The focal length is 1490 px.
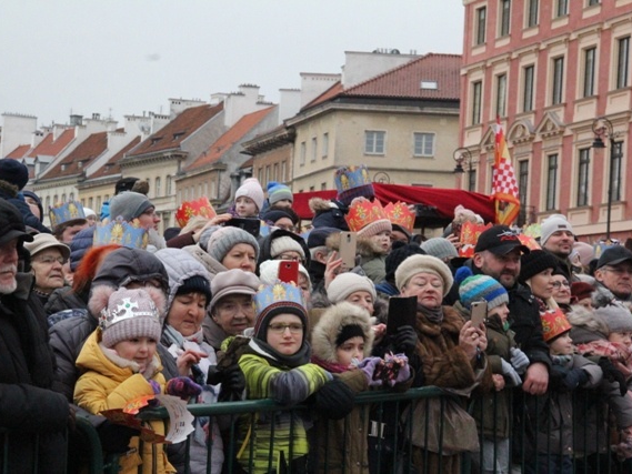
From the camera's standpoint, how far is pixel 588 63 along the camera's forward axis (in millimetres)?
54220

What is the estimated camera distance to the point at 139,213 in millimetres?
9477

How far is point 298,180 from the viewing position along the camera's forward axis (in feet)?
261

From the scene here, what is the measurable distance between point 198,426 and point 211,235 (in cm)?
248

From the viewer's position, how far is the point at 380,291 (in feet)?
29.6

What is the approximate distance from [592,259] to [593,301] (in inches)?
128

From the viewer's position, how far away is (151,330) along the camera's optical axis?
6.27m

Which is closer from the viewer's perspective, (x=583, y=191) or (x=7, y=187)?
(x=7, y=187)

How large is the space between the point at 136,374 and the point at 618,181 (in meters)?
46.2

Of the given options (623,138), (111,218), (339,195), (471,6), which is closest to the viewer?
(111,218)

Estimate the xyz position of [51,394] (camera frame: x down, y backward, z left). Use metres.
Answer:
(0.59, -5.59, 1.00)

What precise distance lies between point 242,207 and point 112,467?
5.67 metres

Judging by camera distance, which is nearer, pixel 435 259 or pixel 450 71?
pixel 435 259

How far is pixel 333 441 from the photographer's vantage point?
7.39 m

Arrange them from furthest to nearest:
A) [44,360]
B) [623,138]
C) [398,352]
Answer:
[623,138], [398,352], [44,360]

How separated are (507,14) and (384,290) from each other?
52830 millimetres

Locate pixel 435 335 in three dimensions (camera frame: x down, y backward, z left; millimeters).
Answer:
(551, -8278, -668)

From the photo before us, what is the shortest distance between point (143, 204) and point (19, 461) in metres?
3.99

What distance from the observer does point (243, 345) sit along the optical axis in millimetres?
7045

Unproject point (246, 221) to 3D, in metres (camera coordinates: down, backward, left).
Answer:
(-0.11, -10.40, 0.49)

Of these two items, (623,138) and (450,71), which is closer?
(623,138)

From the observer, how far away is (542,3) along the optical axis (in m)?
57.5

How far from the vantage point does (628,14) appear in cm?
5091
